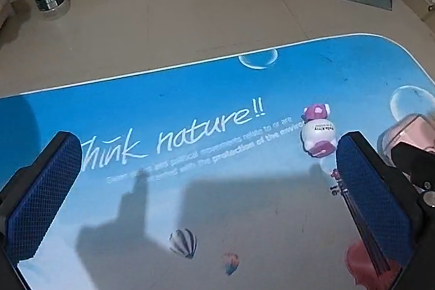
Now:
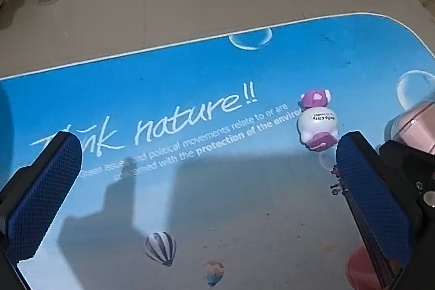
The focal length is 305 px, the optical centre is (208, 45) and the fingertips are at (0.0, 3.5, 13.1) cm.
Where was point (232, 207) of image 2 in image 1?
[245, 206]
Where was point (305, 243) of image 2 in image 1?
[309, 236]
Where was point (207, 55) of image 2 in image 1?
[219, 73]
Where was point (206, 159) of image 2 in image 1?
[222, 165]
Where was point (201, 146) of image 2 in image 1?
[217, 154]
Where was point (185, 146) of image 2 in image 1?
[203, 154]
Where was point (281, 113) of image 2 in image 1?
[286, 125]
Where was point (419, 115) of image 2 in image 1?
[408, 127]
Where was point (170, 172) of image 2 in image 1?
[187, 178]
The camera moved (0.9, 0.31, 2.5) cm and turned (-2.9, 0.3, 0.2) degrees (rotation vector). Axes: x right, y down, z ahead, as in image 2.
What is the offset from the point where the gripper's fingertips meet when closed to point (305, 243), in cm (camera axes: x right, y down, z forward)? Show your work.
Match in image 1: (309, 236)
Lens distortion: significant, but it mostly cancels in the depth
Without the rotation = (309, 236) rotated by (2.9, -0.3, -0.2) degrees = (305, 215)
Disparity in y = 215 - 243 = -28 px
Pixels from centre = 215 - 45 = 170 px
Depth = (focal length * move down - pixels from centre * move ahead) / disparity = (305 * 0.31 - 170 * 2.5) / (-28) = (94.55 - 425) / (-28) = -330.45 / (-28) = 11.8 cm
Right of the camera ≈ 4.7 cm
Down from the camera ≈ 9.5 cm
Offset = (right, down, depth) - fingertips = (4.7, 9.5, 11.8) - (0.0, 3.5, 13.1) = (4.7, 6.0, -1.3) cm
Would the fingertips close on that exact spot? no
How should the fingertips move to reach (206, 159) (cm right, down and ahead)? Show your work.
Match in image 1: (222, 165)
Lens distortion: small
Without the rotation = (222, 165) rotated by (2.9, -0.3, -0.2) degrees = (221, 147)
Disparity in x = 221 - 206 = 15 px
Pixels from centre = 221 - 208 = 13 px
Depth = (focal length * move right - pixels from centre * move ahead) / disparity = (305 * 0.9 - 13 * 2.5) / 15 = (274.5 - 32.5) / 15 = 242 / 15 = 16.1 cm
Right of the camera ≈ -0.1 cm
Down from the camera ≈ 6.3 cm
Offset = (right, down, depth) - fingertips = (-0.1, 6.3, 16.1) - (0.0, 3.5, 13.1) = (-0.1, 2.8, 3.0) cm
Would the fingertips close on that exact spot? no
